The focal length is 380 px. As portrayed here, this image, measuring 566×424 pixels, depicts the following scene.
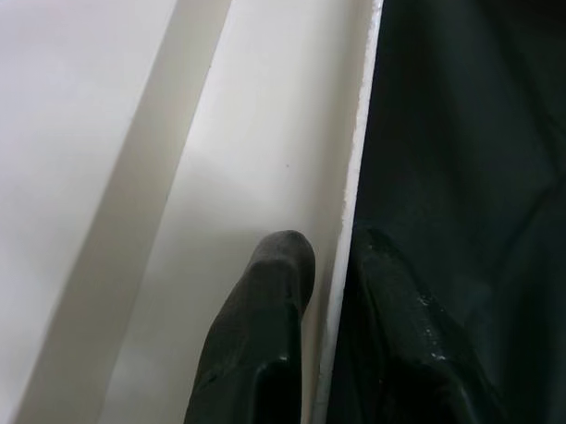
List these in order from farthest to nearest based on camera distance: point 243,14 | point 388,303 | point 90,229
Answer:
point 243,14 → point 90,229 → point 388,303

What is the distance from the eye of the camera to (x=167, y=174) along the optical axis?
13.5 centimetres

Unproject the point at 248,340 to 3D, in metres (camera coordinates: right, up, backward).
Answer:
(-0.006, -0.021, -0.061)

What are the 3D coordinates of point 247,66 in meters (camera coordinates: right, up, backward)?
(-0.015, 0.062, -0.160)

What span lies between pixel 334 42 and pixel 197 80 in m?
0.058

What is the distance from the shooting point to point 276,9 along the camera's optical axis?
166 millimetres

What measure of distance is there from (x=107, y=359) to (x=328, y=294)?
0.248ft

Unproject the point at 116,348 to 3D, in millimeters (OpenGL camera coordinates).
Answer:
(-50, -41, -113)

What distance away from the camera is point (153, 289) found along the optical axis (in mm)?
120

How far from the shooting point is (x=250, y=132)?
146mm

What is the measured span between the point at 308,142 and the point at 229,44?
6.1cm

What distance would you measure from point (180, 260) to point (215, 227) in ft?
0.051

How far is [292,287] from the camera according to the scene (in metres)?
0.067

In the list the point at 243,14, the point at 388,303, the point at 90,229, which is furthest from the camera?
the point at 243,14

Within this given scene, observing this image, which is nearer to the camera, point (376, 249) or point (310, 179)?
point (376, 249)

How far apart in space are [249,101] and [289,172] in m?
0.039

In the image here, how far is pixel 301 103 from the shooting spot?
0.150 m

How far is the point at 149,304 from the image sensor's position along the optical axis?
0.385 ft

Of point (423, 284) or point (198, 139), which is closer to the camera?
point (423, 284)

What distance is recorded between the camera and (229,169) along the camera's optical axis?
0.454ft

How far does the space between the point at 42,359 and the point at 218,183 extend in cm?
7.4

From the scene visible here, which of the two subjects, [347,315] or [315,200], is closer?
[347,315]

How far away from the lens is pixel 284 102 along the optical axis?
152 mm
